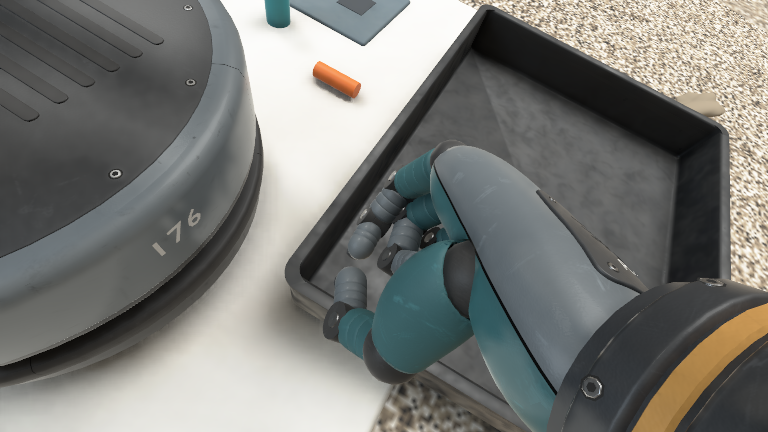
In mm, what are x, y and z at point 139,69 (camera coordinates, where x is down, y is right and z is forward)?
(-117, -196, 286)

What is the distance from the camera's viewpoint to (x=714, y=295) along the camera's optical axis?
0.060 m

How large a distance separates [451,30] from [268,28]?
37.4cm

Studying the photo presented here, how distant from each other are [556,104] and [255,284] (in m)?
0.632

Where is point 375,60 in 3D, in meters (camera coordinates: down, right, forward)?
(-0.293, -0.016, 0.673)

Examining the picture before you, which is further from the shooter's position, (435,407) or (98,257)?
(435,407)

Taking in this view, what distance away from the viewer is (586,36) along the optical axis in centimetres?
85.8

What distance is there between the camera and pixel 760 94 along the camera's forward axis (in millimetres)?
876

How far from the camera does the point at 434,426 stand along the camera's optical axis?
1.335 feet

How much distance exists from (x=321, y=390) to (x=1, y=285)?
29.0 centimetres

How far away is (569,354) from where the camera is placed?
0.069m

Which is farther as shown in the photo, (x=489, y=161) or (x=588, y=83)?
(x=588, y=83)

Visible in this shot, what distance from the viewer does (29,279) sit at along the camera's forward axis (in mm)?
206

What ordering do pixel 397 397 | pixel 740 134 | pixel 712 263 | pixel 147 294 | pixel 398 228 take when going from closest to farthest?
pixel 398 228, pixel 147 294, pixel 397 397, pixel 712 263, pixel 740 134

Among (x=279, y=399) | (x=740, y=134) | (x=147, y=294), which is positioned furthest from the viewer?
(x=740, y=134)

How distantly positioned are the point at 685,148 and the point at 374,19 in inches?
25.53

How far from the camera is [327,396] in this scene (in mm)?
396

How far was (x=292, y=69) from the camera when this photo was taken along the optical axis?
24.54 inches

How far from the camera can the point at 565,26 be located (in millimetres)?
862

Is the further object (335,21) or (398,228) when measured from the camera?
(335,21)

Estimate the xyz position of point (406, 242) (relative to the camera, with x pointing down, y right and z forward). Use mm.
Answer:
(13, 11, 173)

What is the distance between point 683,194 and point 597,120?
0.646 feet

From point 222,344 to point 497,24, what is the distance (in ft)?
2.273
